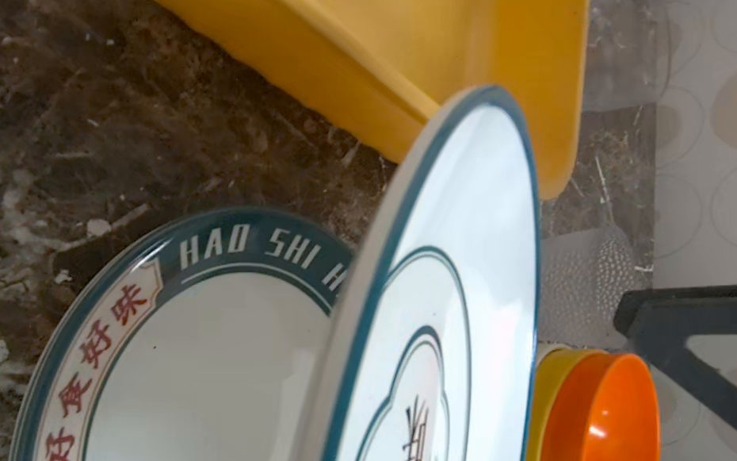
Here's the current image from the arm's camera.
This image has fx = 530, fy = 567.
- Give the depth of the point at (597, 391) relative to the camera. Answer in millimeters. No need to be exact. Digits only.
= 299
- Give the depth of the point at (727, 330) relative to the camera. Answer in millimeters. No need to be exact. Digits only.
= 201
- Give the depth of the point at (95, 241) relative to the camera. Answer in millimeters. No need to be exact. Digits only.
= 195
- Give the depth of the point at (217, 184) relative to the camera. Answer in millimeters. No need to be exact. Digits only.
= 242
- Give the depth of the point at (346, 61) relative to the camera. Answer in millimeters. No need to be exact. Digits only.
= 215
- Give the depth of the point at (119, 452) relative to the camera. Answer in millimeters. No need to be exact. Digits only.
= 178
